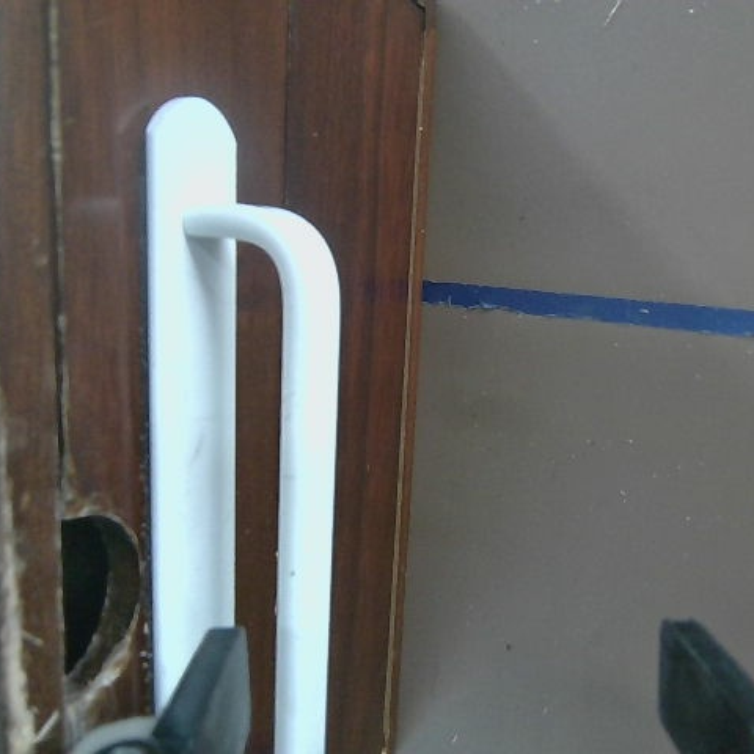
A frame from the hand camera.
claw alignment to the handle at 197,219 (cm; positive means right and down) ... [-5.3, -9.2]
the handle at 197,219 distance to camera (cm) ... 15.1
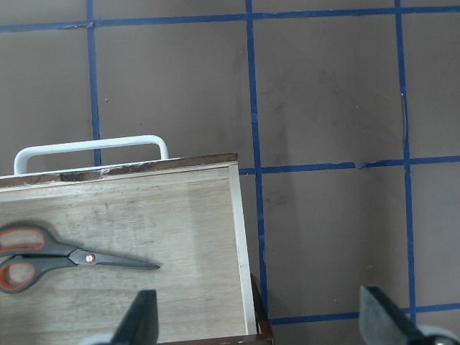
claw alignment to the handle at 27,152 (cm; count right and down as positive) ... [-23.5, -5.9]
the handle at 27,152 distance to camera (cm) ... 36.1
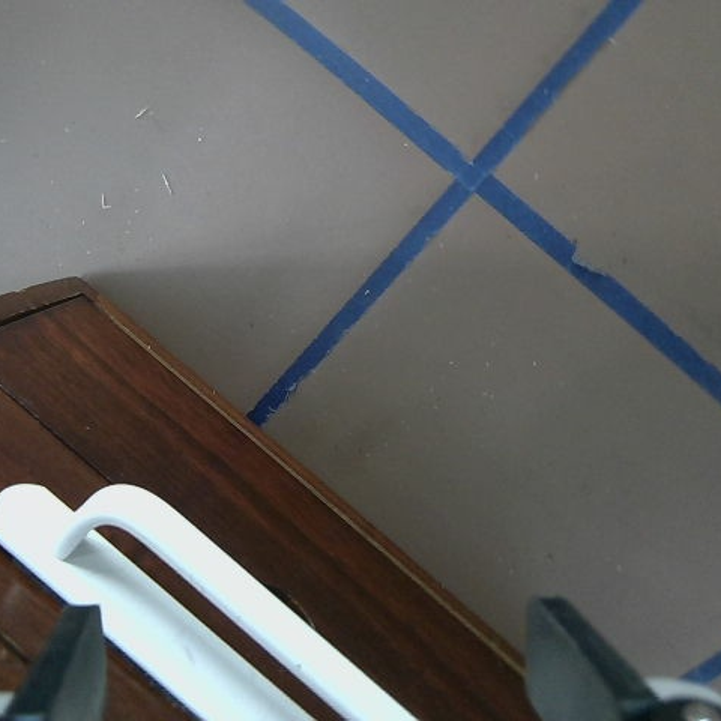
claw alignment to the drawer handle at 50,536 (cm; use signs: + is right and down) ... [-7.5, +0.0]
the drawer handle at 50,536 distance to camera (cm) ... 21.0
